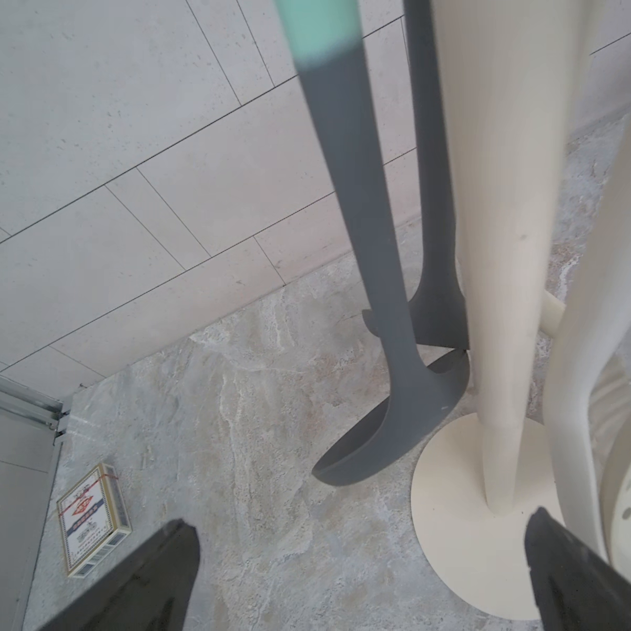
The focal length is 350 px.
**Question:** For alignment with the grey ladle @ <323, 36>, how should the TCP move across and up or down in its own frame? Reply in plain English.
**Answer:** The in-plane displacement from the gripper axis to the grey ladle @ <323, 36> amounts to 0.007 m left and 0.102 m up.

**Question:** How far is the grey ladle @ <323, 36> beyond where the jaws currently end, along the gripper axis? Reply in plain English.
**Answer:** The axial distance from the jaws to the grey ladle @ <323, 36> is 0.010 m.

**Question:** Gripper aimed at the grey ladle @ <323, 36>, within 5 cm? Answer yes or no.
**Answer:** no

